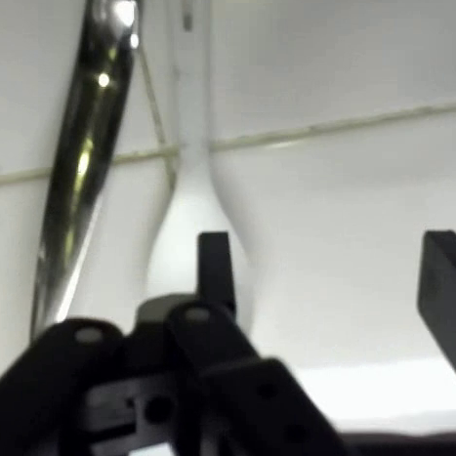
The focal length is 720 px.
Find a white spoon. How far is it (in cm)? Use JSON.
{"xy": [196, 215], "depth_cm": 20.7}
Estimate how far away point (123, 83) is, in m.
0.198
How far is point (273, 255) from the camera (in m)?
0.206
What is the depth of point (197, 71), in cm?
19.3
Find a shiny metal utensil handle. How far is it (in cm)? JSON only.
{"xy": [109, 22], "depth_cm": 19.2}
